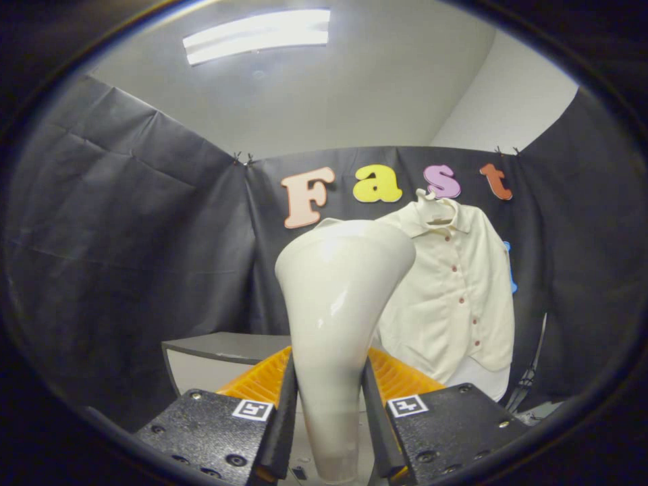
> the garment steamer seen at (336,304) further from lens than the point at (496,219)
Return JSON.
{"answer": false}
